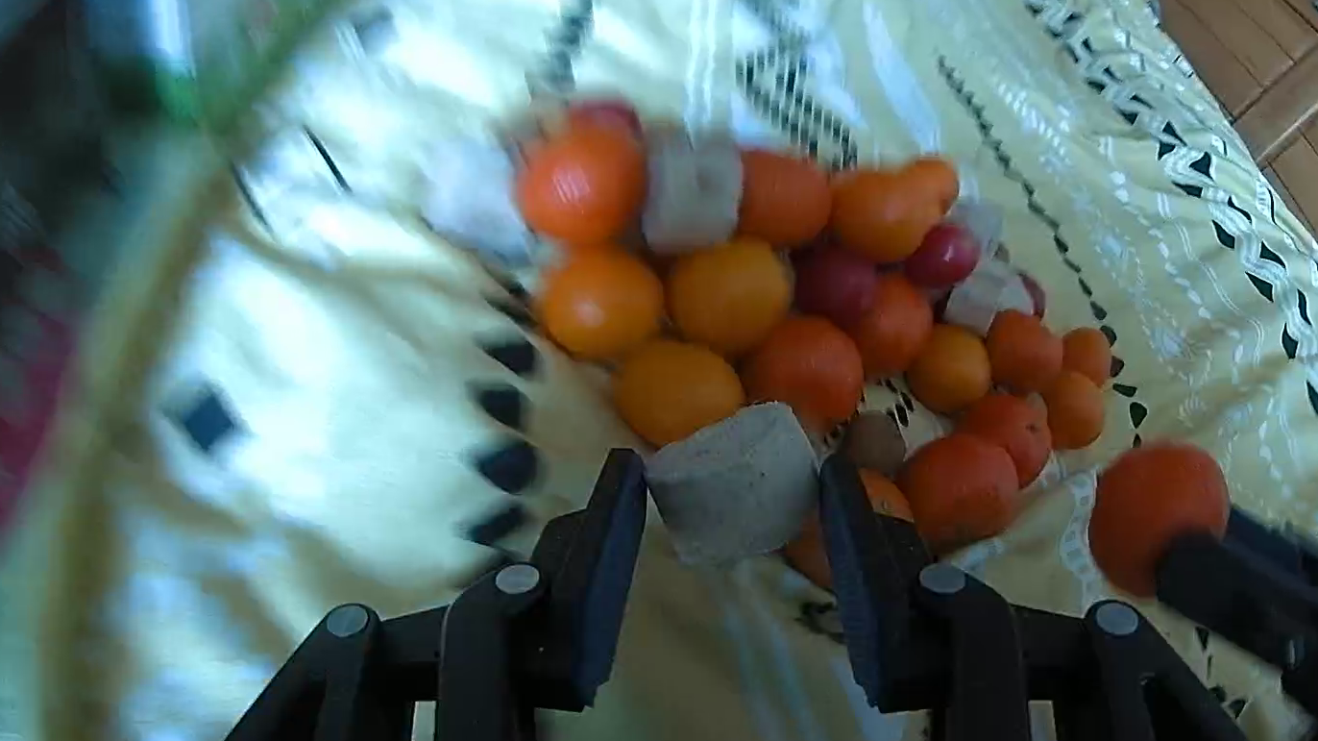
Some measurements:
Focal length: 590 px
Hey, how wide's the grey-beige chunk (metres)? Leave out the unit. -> 0.034
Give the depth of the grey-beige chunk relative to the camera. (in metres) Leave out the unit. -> 0.108
